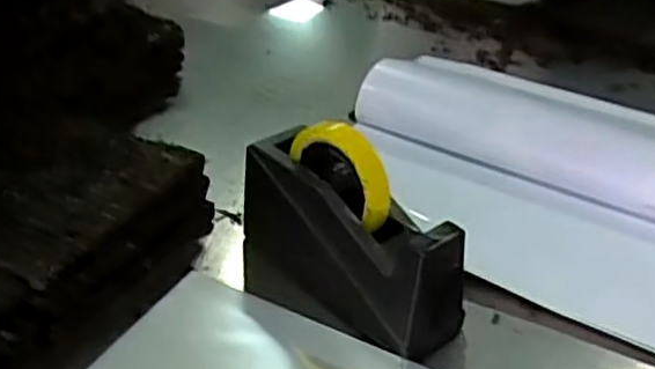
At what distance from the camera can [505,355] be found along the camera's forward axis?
59.2cm

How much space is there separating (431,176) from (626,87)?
0.388 m

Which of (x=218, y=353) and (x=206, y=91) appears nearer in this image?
(x=218, y=353)

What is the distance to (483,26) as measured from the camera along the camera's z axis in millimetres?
1162

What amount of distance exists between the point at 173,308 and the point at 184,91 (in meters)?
0.390

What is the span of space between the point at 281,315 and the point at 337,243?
0.073m

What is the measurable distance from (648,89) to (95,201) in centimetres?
73.8

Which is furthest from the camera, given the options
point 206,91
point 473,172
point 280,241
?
point 206,91

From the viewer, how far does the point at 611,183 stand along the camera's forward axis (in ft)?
2.446

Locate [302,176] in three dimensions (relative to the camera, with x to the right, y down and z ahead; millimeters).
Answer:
(-20, -6, 606)

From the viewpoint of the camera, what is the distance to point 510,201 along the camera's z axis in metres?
0.759

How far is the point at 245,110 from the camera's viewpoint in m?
1.005

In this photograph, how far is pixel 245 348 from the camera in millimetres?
574

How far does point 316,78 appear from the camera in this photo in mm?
1044

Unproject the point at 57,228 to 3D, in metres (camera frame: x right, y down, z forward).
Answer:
(-0.207, 0.034, 0.587)

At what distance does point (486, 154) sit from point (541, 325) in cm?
22.3

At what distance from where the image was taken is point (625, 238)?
72.0 centimetres

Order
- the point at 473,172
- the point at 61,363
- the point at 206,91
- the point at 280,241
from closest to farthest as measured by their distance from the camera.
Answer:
the point at 61,363, the point at 280,241, the point at 473,172, the point at 206,91

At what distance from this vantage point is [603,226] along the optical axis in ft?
2.398

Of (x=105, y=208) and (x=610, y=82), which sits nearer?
(x=105, y=208)

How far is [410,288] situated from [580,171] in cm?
29.0

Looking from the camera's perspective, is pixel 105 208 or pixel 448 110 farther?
pixel 448 110

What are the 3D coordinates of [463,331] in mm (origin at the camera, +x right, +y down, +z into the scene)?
(105, 113, 602)
